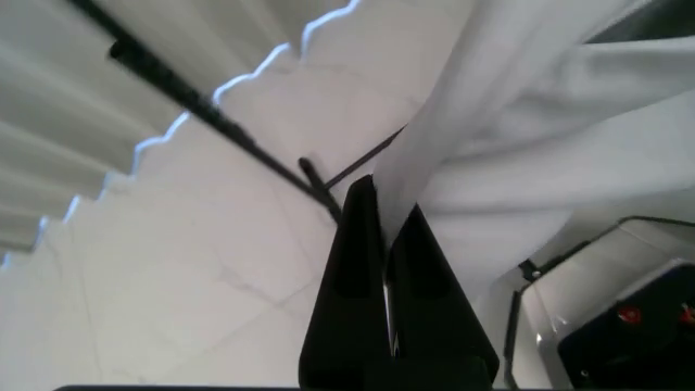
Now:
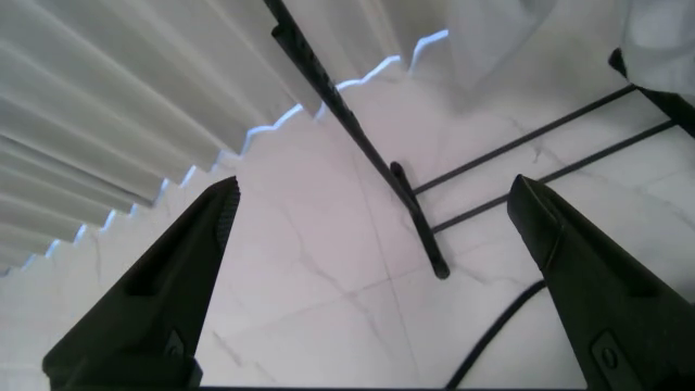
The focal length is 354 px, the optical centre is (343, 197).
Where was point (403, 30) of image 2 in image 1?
[286, 18]
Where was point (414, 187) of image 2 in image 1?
[326, 180]
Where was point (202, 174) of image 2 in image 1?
[89, 203]
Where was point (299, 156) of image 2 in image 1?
[199, 166]
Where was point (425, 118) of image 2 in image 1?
[325, 107]
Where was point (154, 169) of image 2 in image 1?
[28, 211]
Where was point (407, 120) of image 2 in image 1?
[308, 111]
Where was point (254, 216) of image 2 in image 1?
[161, 240]
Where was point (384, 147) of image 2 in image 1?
[289, 143]
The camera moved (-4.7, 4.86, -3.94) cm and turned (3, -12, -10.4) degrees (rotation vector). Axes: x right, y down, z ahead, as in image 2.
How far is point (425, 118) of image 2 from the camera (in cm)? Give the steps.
In image 1: (325, 107)
Lens distortion: small
Without the rotation = (325, 107) rotated by (-3, 12, 10.4) degrees = (414, 130)
Disparity in y = 130 − 118 = 12 px
Pixels from centre = 130 − 197 = -67 px
Depth = (focal length × move down − pixels from centre × move ahead) ÷ disparity = (354 × 4.86 − (-67) × (-3.94)) ÷ 12 = (1720.44 − 263.98) ÷ 12 = 1456.46 ÷ 12 = 121.4 cm
